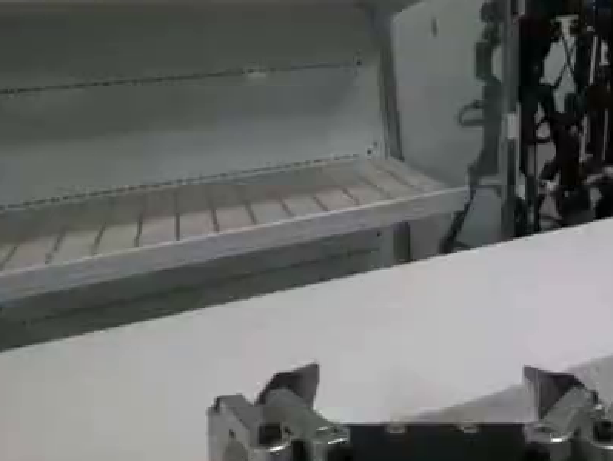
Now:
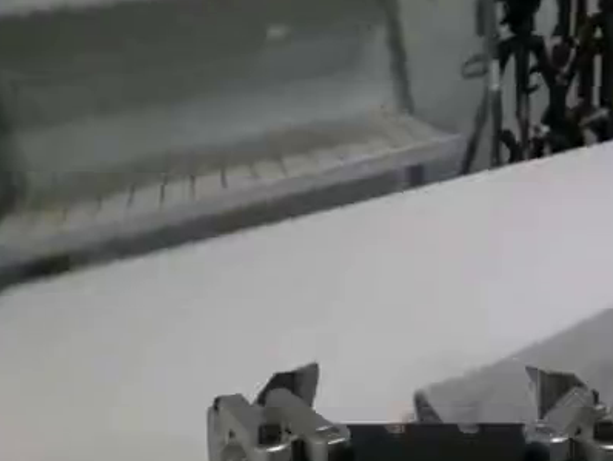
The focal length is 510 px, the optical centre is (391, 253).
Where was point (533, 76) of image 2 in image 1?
[543, 127]
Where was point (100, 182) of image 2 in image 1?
[25, 223]
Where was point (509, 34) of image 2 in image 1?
[514, 80]
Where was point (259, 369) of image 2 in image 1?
out of view
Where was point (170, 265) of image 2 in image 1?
[61, 368]
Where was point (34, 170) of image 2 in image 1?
out of view
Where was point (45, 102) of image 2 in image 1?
out of view
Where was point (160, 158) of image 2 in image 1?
[106, 196]
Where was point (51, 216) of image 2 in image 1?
out of view
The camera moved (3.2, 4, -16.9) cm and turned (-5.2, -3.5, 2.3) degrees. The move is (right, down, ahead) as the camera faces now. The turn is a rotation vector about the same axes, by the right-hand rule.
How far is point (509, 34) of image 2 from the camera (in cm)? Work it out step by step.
In image 1: (514, 80)
Lens distortion: small
With the camera's turn undone = (514, 80) rotated by (5.2, 3.5, -2.3) degrees = (544, 17)
Parallax in x = 544 - 509 = 35 px
Pixels from centre = 544 - 391 = 153 px
Depth = (focal length · move right - pixels from centre · move ahead) / parallax = (510 · 3.2 - 153 · (-16.9)) / 35 = (1632 - (-2585.7)) / 35 = 4217.7 / 35 = 120.5 cm
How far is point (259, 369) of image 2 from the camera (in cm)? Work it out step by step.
In image 1: out of view, so can't triangulate
Depth ≈ 35.6 cm
